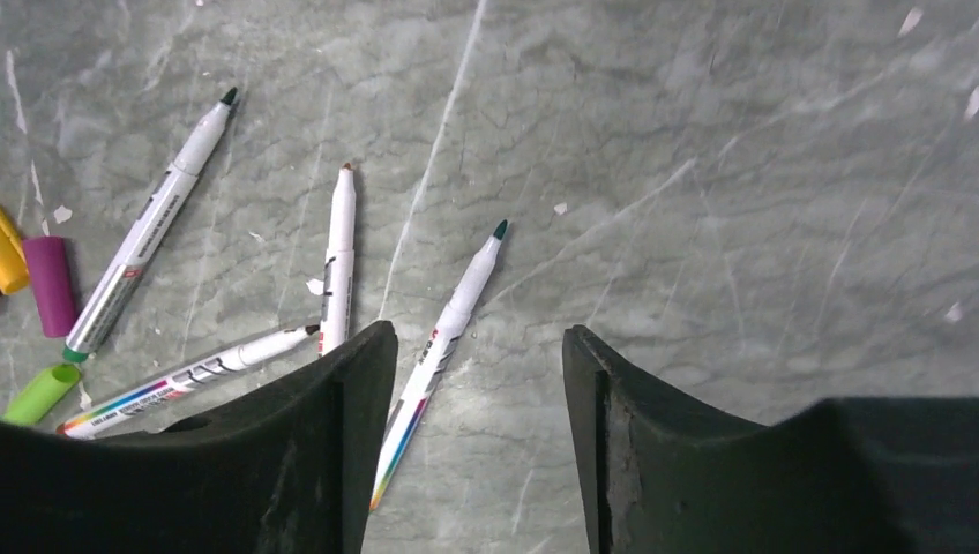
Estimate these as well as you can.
> With pixel columns counted from the left edge, is the yellow cap located at (15, 279)'s column minus the centre column positive or negative?
negative
> Bucketing x into two bins where bin 0 is the right half, which does the purple cap located at (45, 247) fall in, column 1 or column 0?
column 1
> Viewed in portrait after a clockwise quarter-turn, does the purple cap located at (45, 247) lie toward the bottom or top?
top
> If the green cap located at (55, 380) slid straight toward the gripper, which way would it move across this image, left or right?
right
